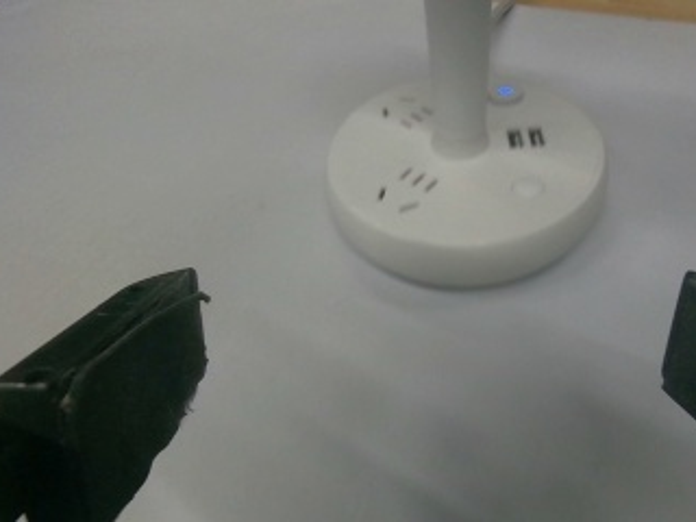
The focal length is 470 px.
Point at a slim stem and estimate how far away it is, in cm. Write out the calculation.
Pixel: (462, 75)
Edge pixels: (431, 79), (488, 79)
Size in pixels = 488 - 431 = 57 px
Physical size ≈ 2.0 cm
Distance from the camera = focal length · physical size / size in pixels = 470 · 2.0 / 57 = 16.5 cm
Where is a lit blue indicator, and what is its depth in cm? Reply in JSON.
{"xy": [510, 92], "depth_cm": 21.7}
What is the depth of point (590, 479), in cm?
13.8
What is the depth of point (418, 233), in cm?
17.0
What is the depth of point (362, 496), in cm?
14.2
